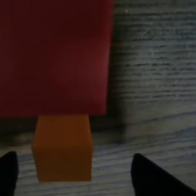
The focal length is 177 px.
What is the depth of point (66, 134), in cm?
7.5
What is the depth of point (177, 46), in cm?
7.8
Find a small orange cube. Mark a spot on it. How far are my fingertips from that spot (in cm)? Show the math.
Where the fingertips would meet: pixel (72, 163), depth ~ 9.6 cm
Small orange cube: pixel (62, 142), depth ~ 7.2 cm
Ahead = object depth - fingertip depth = 7.2 - 9.6 = -2.4 cm
Right of the fingertips ~ -0.4 cm
Down from the fingertips ~ -1.8 cm
Straight-line distance = sqrt(ahead**2 + right**2 + down**2) = sqrt((-2.4)**2 + (-0.4)**2 + (-1.8)**2) = 3.0 cm
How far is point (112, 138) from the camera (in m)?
0.106
